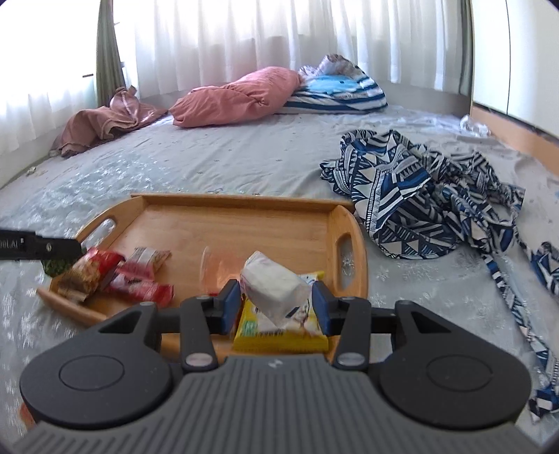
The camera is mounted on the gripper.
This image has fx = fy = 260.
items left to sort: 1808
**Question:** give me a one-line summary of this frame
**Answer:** A black gripper is at a wooden tray of colourful packets on a grey bed, with crumpled cloth items lying around it.

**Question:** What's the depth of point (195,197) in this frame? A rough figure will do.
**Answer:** approx. 39 centimeters

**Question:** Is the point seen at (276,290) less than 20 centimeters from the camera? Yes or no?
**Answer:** yes

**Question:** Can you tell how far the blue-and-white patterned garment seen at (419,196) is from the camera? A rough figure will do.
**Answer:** approx. 31 centimeters

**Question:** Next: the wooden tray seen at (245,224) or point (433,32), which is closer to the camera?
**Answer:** the wooden tray seen at (245,224)

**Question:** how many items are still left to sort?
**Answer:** There are 1808 items left to sort.

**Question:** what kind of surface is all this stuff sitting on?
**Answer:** A bed with a grey cover

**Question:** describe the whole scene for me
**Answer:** A wooden tray with cut-out handles sits on a grey-covered bed, holding red packets on the left and a yellow packet with a white item near the gripper's black fingers. A dark blue and white patterned cloth lies crumpled to the right, and pink, striped and brownish fabrics are further back. Behind the bed there are windows with sheer white curtains.

